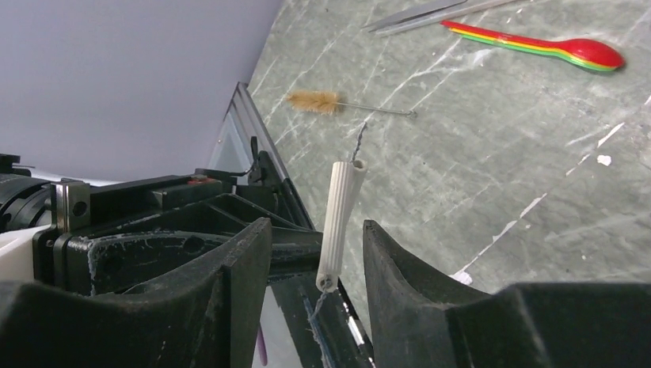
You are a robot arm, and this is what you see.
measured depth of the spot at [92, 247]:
12.3 cm
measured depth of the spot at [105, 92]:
58.3 cm
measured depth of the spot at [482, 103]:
26.9 cm
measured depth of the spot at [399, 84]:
34.1 cm
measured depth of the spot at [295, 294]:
45.3 cm
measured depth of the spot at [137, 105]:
61.9 cm
